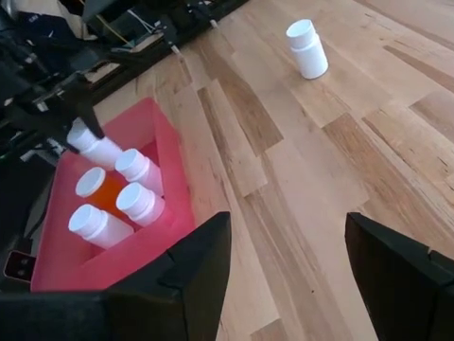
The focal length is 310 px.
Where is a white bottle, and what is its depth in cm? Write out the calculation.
Pixel: (101, 228)
Opposite edges: (92, 242), (109, 213)
Size in pixels = √((109 - 92)² + (242 - 213)²) = 34 px
True size ≈ 3.9 cm
Depth = focal length × true size / size in pixels = 310 × 3.9 / 34 = 35.6 cm
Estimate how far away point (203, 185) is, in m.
0.413
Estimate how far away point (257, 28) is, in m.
0.602
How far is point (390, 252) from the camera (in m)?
0.076
